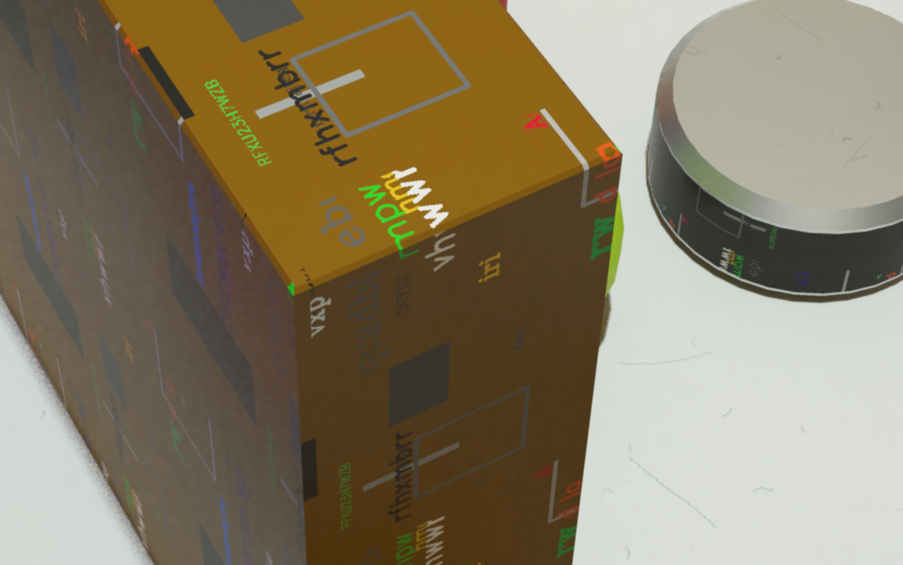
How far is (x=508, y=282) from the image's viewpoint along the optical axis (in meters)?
0.393

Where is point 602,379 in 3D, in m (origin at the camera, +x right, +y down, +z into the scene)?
(0.039, 0.025, 0.609)

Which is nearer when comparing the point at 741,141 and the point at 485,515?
the point at 485,515

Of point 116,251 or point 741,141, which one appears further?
point 741,141

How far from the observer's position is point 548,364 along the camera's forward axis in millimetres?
420

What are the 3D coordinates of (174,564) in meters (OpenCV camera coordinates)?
(-0.065, 0.066, 0.547)

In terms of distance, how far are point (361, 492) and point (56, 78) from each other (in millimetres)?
104

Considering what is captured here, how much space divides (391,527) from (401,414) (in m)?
0.035

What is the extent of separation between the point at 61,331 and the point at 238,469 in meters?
0.128

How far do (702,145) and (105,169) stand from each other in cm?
21.2

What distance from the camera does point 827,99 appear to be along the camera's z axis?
0.624 m

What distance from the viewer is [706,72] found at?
62.9 cm

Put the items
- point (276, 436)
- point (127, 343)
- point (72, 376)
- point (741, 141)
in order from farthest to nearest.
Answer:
1. point (741, 141)
2. point (72, 376)
3. point (127, 343)
4. point (276, 436)

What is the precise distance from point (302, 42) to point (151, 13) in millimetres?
27

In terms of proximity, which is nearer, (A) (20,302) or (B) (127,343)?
(B) (127,343)

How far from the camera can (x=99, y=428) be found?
565mm

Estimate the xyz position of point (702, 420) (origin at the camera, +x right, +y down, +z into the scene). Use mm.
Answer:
(65, 35, 602)

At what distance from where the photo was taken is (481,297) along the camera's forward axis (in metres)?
0.392

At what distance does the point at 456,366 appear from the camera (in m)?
0.404

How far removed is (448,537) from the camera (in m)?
0.448

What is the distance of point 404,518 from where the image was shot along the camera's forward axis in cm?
43.3

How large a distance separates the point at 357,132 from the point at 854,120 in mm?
267

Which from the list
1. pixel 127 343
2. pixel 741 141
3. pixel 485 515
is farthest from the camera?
pixel 741 141
